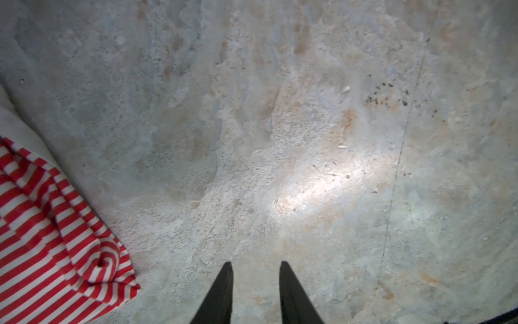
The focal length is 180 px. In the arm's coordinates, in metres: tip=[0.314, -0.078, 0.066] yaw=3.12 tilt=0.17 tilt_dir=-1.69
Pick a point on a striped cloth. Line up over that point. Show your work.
Striped cloth: at (67, 273)
Spot straight below the gripper: (252, 208)
Offset right in the picture ≈ -0.132 m
Offset up in the picture ≈ -0.031 m
Picture right, in the arm's axes = (cos(yaw), sin(yaw)) = (cos(3.12), sin(3.12)) = (-1.000, 0.022)
Picture up, in the arm's axes = (-sin(yaw), cos(yaw)) = (-0.022, -1.000)
Move = offset right · picture right + offset up · picture up = -0.132 · (-1.000, 0.022) + (-0.031) · (-0.022, -1.000) = (0.133, 0.028) m
Target = tip + move = (0.314, -0.078) + (0.133, 0.028) = (0.447, -0.050) m
Distance to move = √(0.133² + 0.028²) = 0.136 m
Lined up to begin with (within 0.02 m)? 0.136 ≥ 0.02, so no
